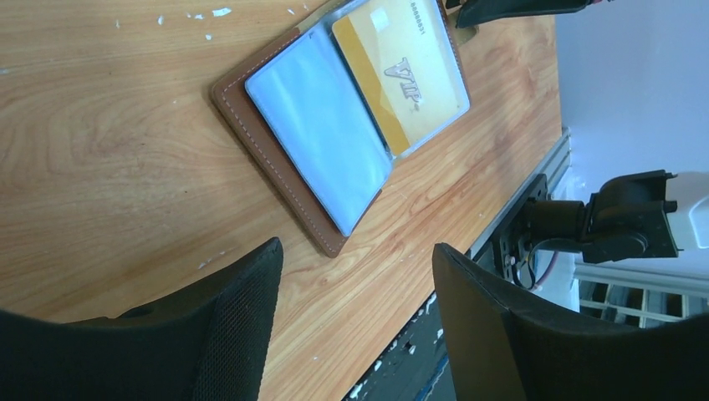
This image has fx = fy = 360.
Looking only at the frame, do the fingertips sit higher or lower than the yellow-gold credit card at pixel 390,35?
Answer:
In the frame, the fingertips appear lower than the yellow-gold credit card at pixel 390,35.
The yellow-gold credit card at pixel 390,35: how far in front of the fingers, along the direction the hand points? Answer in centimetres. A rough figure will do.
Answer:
12 centimetres more.
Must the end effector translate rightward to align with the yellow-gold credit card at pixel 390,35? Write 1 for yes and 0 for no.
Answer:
1
